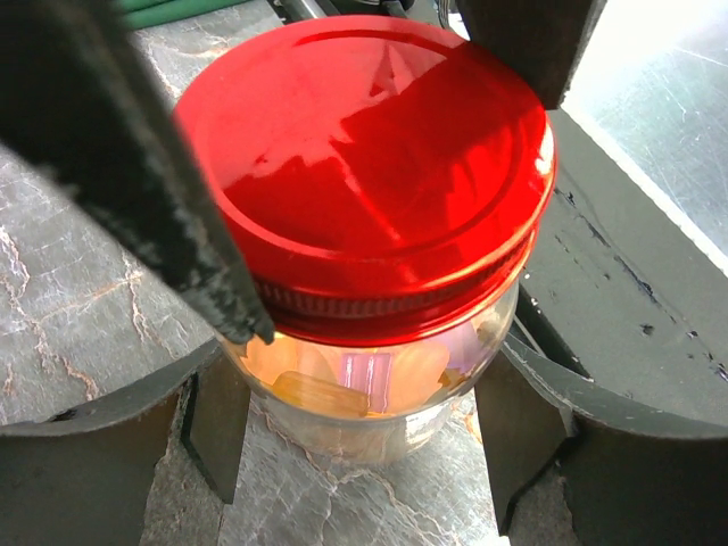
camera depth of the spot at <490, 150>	70 millimeters
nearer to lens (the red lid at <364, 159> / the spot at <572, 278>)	the red lid at <364, 159>
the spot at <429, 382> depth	87 millimeters
